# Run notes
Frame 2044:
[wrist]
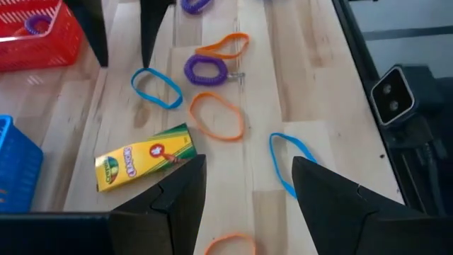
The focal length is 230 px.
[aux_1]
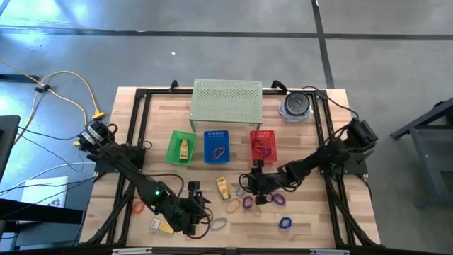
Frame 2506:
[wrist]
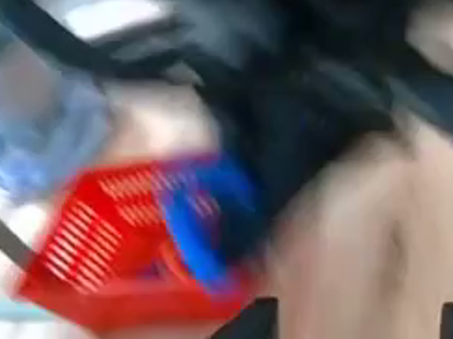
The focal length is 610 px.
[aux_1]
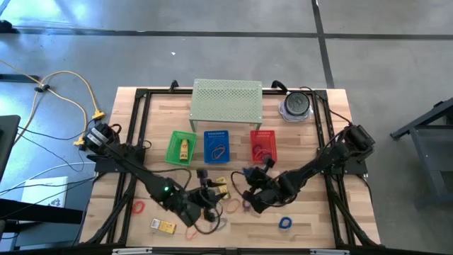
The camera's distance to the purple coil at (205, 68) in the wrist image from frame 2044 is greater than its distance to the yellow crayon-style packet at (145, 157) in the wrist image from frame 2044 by 2 in.
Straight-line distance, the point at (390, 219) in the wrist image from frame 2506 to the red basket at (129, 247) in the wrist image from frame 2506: 8 in.
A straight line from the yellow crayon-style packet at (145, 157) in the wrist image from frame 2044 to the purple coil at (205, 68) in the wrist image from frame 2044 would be 5 in long.
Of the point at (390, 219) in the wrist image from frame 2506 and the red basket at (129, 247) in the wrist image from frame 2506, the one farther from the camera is the red basket at (129, 247) in the wrist image from frame 2506.
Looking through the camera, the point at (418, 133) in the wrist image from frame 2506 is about 16 in away.
